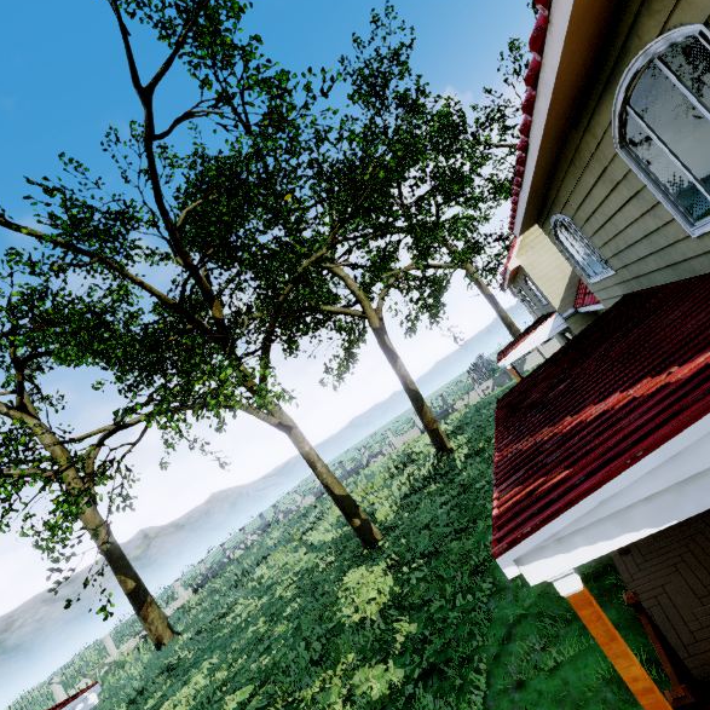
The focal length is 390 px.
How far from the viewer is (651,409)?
2.81 m

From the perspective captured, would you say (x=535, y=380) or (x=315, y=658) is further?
(x=315, y=658)

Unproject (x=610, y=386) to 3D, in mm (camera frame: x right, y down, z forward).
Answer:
(2553, 313, 3818)

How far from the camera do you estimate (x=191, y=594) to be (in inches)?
1315

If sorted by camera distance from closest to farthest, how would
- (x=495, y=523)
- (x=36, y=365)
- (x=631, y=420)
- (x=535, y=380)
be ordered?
(x=631, y=420) → (x=495, y=523) → (x=535, y=380) → (x=36, y=365)

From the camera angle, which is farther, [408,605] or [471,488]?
[471,488]

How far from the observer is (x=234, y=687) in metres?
11.9

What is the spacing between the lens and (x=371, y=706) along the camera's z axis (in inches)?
288

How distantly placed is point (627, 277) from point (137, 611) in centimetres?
2796

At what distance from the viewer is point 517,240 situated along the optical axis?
16.0 m

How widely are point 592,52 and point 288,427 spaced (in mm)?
15542

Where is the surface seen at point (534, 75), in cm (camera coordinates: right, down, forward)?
(189, -294, 402)

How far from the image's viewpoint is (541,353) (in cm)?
3320

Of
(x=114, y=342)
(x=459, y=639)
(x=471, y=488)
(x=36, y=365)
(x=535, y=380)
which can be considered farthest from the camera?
(x=36, y=365)

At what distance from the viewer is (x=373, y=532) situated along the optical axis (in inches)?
620

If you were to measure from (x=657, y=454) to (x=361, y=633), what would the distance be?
1005 centimetres

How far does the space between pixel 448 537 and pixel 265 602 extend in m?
10.8

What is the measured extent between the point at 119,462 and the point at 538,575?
49.3ft

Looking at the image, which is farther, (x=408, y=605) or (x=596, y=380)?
(x=408, y=605)

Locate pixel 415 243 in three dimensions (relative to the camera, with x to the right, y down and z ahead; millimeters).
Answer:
(5422, -9881, 34169)

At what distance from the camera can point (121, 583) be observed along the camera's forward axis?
2230 centimetres

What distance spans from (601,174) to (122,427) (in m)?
16.8

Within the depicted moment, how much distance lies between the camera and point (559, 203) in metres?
7.24
